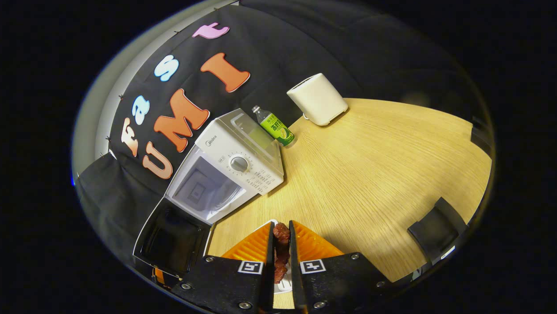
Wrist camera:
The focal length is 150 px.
From the lens, point [254, 158] is about thirty-two centimetres away.
The direct distance between point [232, 252] and point [254, 158] works out to twenty-six centimetres.
Of point [232, 252] and point [241, 61], the one with the larger depth is point [241, 61].
